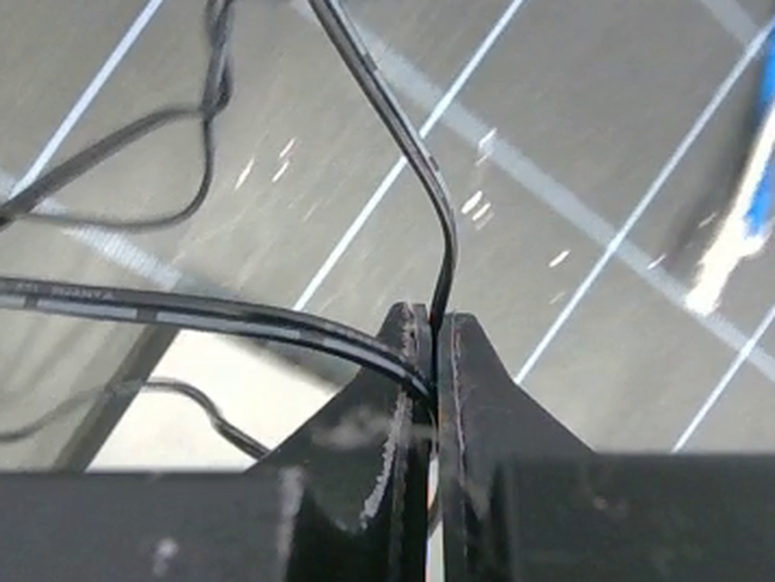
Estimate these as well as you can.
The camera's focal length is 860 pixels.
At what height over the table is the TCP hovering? approx. 6.8 inches
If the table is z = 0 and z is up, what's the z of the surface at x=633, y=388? approx. 0.0 inches
